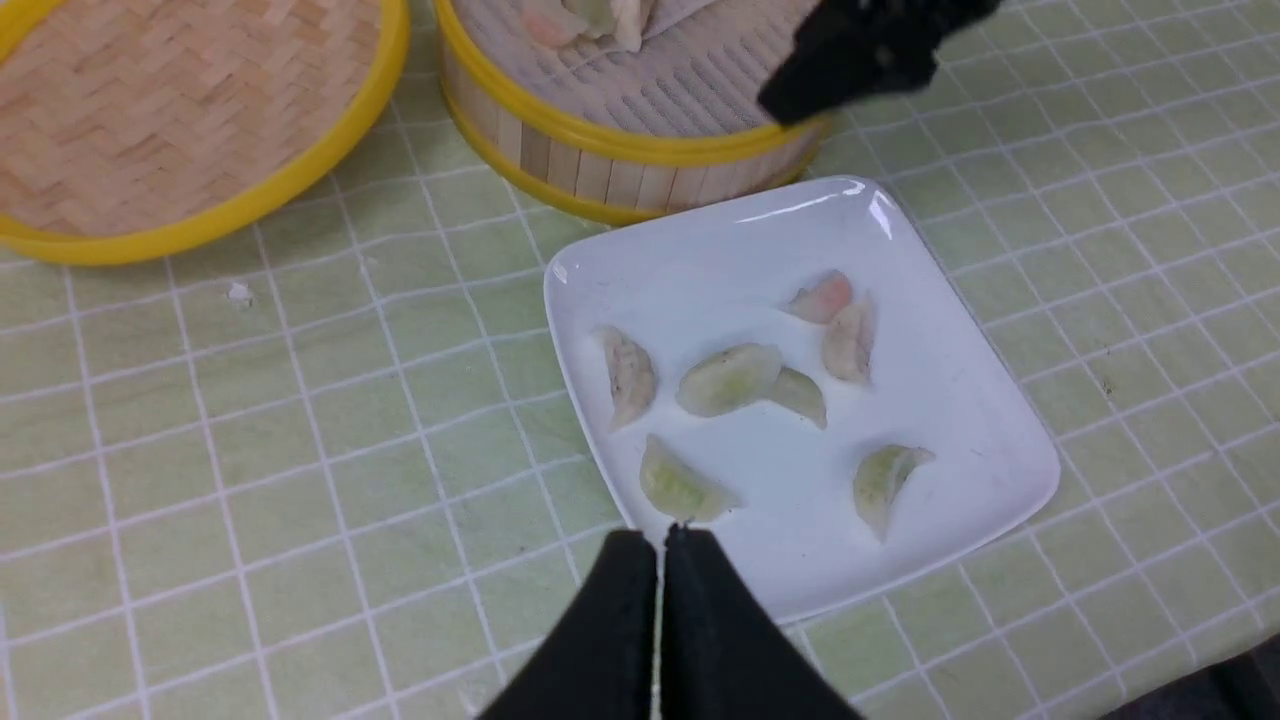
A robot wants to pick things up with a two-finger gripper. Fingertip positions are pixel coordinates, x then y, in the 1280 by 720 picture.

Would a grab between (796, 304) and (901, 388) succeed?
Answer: Yes

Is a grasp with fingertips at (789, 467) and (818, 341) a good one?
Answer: No

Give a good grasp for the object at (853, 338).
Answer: [[804, 326], [888, 356]]

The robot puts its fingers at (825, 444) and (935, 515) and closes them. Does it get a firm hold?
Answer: Yes

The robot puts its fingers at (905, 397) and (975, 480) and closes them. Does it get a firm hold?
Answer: No

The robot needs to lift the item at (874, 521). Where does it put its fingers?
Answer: [[847, 451], [916, 500]]

